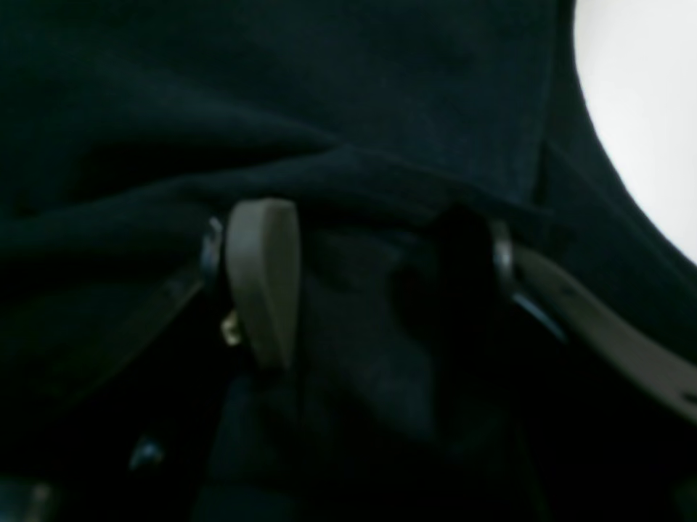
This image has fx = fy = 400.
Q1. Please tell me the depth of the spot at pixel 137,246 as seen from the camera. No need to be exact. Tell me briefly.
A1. 120 mm, roughly.

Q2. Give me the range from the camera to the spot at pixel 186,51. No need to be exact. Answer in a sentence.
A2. I'd estimate 134 mm.

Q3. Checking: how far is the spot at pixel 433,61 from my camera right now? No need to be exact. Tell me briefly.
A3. Roughly 126 mm.

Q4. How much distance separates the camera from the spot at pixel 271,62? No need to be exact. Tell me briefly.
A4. Roughly 131 mm.

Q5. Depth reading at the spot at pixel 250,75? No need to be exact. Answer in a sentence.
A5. The depth is 132 mm.

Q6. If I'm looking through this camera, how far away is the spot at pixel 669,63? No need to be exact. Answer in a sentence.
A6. The spot at pixel 669,63 sits about 121 mm away.

